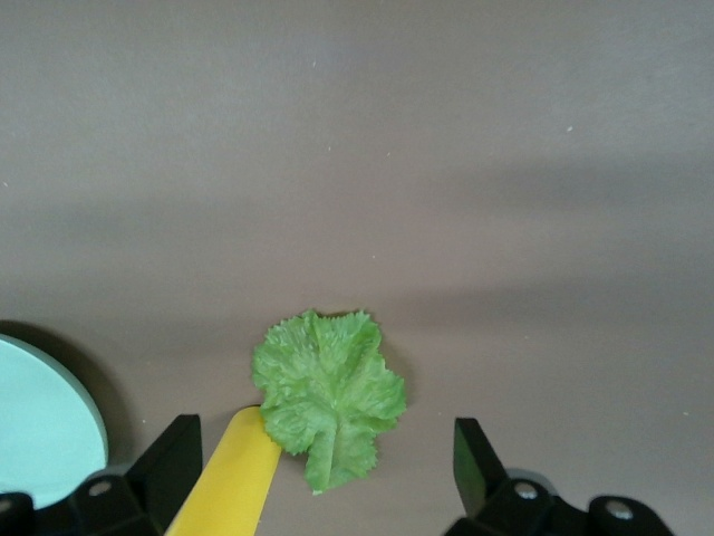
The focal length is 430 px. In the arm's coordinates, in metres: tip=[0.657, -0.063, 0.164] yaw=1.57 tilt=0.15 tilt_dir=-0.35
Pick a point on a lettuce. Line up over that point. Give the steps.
Lettuce: at (333, 396)
Spot straight below the gripper: (354, 292)
Gap right in the image ≈ -0.018 m
Gap up in the image ≈ -0.080 m
Image right, in the arm's axes = (cos(yaw), sin(yaw)) = (cos(1.57), sin(1.57)) = (0.001, 1.000)
Image up, in the arm's axes = (-sin(yaw), cos(yaw)) = (-1.000, 0.001)
Move = gap right * image right + gap up * image up = -0.018 * (0.001, 1.000) + (-0.080) * (-1.000, 0.001) = (0.080, -0.018) m
Goal = tip + move = (0.657, -0.063) + (0.080, -0.018) = (0.737, -0.081) m
Distance to move = sqrt(0.080^2 + (-0.018)^2) = 0.082 m
Lined up to begin with (within 0.02 m)? 0.082 >= 0.02, so no
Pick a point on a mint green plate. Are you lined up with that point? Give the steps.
Mint green plate: at (52, 432)
Spot straight below the gripper: (354, 292)
Gap right in the image ≈ -0.261 m
Gap up in the image ≈ -0.125 m
Image right, in the arm's axes = (cos(yaw), sin(yaw)) = (cos(1.57), sin(1.57)) = (0.001, 1.000)
Image up, in the arm's axes = (-sin(yaw), cos(yaw)) = (-1.000, 0.001)
Move = gap right * image right + gap up * image up = -0.261 * (0.001, 1.000) + (-0.125) * (-1.000, 0.001) = (0.125, -0.261) m
Goal = tip + move = (0.657, -0.063) + (0.125, -0.261) = (0.782, -0.324) m
Distance to move = sqrt(0.125^2 + (-0.261)^2) = 0.289 m
Lined up (within 0.02 m)? 0.289 >= 0.02, so no
